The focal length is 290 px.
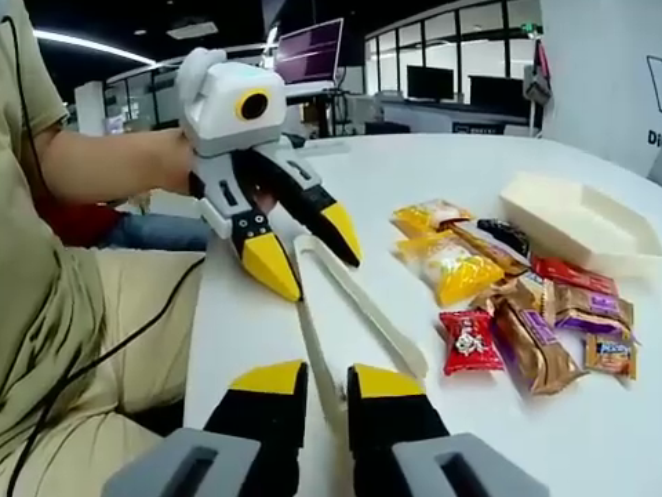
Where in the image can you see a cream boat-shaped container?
[582, 225]

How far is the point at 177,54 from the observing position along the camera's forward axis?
11.842 ft

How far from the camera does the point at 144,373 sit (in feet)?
0.746

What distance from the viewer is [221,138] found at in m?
0.183

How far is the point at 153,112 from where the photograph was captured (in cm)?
391.7

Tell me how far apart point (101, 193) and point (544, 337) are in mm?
399

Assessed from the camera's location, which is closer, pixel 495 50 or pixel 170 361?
pixel 170 361

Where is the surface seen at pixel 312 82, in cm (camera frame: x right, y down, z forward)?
(-5.7, -53.2, 82.4)

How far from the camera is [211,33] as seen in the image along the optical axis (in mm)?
3574

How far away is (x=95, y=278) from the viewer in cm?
24.3

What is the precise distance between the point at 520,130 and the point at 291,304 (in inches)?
111.68

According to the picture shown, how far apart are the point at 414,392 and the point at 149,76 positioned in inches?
217.97

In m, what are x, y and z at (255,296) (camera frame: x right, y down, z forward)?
(-0.049, 0.032, 0.186)

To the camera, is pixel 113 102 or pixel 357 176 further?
pixel 113 102

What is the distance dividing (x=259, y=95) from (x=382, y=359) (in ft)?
0.581

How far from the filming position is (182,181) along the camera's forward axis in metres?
0.233

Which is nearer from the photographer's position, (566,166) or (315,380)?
(315,380)

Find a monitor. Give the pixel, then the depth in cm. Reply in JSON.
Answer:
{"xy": [312, 54], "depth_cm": 80.8}

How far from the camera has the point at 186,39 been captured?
11.498 feet
